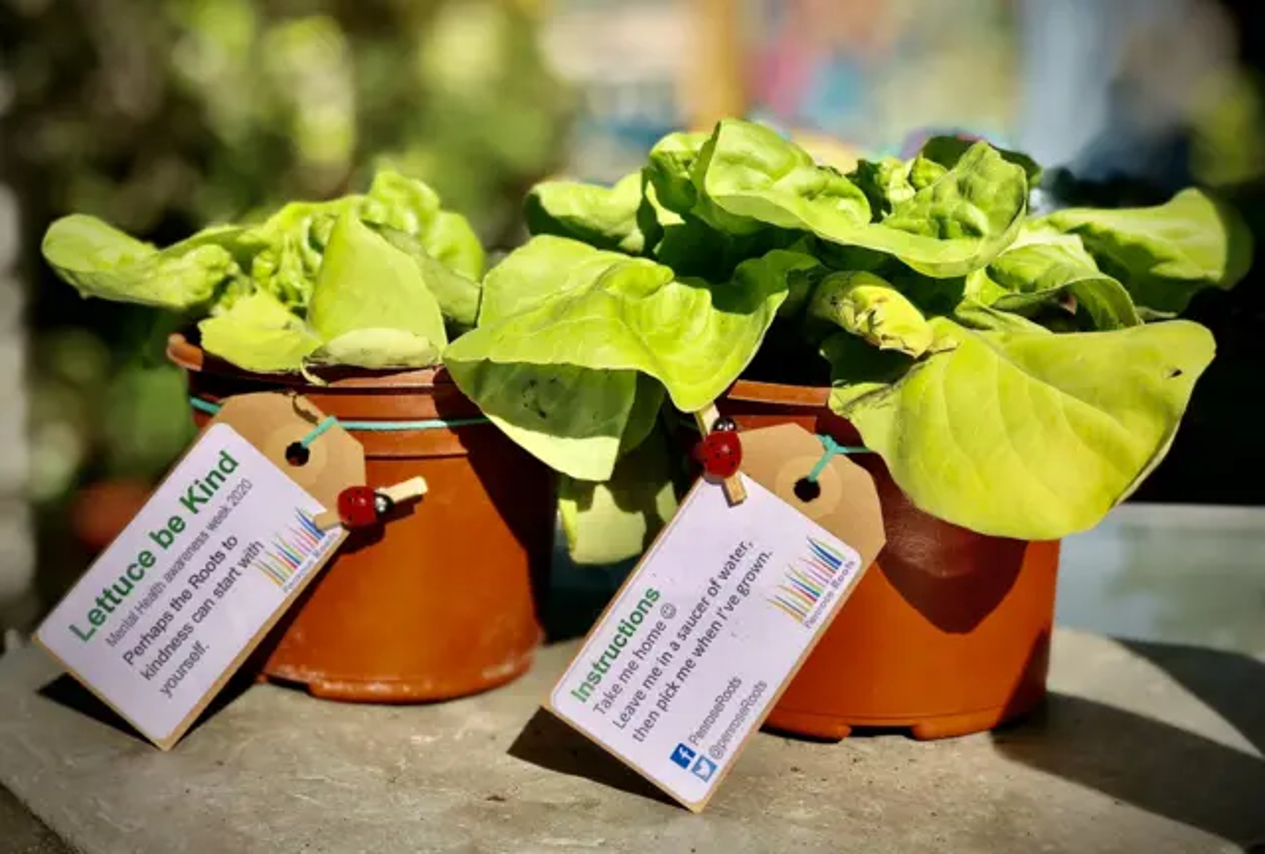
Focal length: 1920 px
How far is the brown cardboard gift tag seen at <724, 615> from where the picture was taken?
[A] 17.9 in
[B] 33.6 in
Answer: A
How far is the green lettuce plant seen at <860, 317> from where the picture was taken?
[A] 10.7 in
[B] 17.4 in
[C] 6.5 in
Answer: B
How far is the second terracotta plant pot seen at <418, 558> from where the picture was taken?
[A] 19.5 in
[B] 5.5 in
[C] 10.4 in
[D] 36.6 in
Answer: A
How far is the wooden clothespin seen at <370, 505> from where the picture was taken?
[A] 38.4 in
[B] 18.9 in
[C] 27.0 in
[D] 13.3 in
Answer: B
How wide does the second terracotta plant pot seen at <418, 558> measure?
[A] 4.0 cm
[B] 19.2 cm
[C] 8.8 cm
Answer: C
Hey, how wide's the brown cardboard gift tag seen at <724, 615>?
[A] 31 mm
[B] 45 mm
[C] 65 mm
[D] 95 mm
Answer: B
